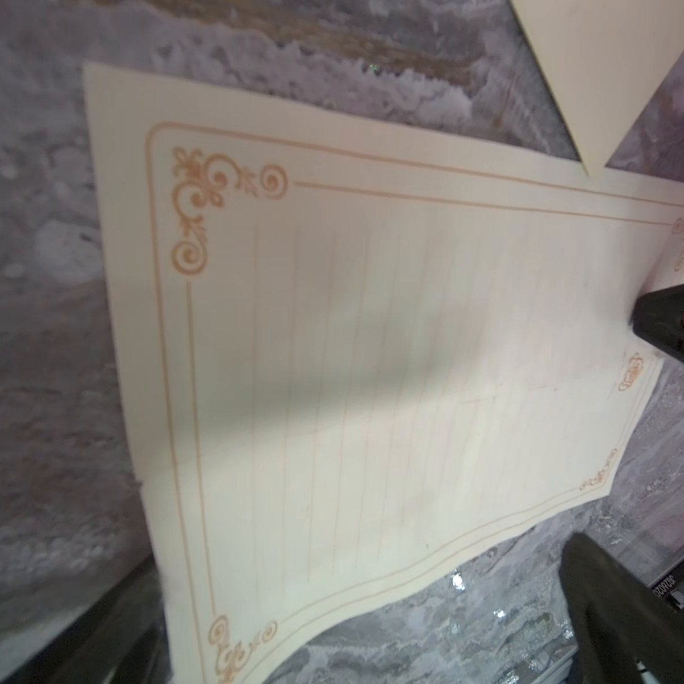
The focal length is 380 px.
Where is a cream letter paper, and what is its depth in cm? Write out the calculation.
Pixel: (387, 371)
Opposite edges: (296, 648), (402, 126)
Span in pixels = sqrt((402 - 296)^2 + (648 - 126)^2) = 533 px
Physical span ≈ 15.1 cm
Depth = focal length * physical span / span in pixels = 380 * 15.1 / 533 = 10.8 cm
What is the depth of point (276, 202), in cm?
7.7
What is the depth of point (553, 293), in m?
0.128
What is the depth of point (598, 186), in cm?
12.0
